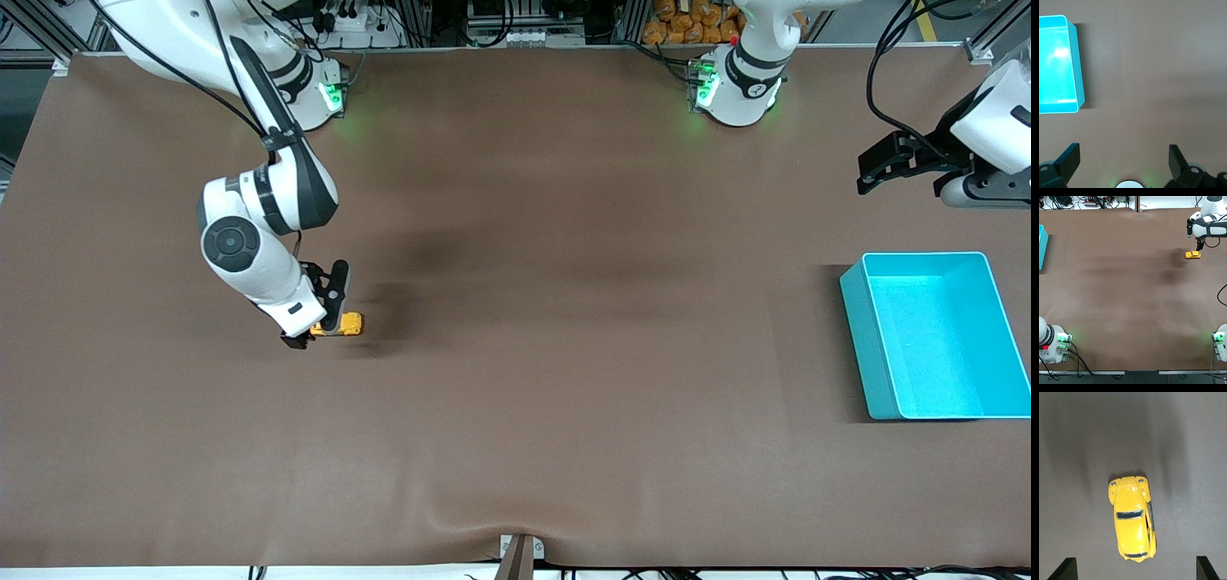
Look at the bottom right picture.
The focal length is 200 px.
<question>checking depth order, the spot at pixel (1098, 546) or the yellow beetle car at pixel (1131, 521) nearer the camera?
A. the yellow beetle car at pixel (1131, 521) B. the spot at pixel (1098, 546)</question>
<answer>A. the yellow beetle car at pixel (1131, 521)</answer>
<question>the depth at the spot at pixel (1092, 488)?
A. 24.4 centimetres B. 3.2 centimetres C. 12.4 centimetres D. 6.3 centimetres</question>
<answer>A. 24.4 centimetres</answer>
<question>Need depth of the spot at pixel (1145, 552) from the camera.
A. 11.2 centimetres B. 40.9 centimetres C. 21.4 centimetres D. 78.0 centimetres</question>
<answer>C. 21.4 centimetres</answer>
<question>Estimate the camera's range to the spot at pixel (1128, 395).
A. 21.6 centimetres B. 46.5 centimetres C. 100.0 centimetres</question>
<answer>A. 21.6 centimetres</answer>
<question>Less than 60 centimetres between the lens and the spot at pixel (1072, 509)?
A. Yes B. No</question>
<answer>A. Yes</answer>
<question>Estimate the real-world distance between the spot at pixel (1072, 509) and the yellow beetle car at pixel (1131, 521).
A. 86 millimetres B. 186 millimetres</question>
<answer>A. 86 millimetres</answer>
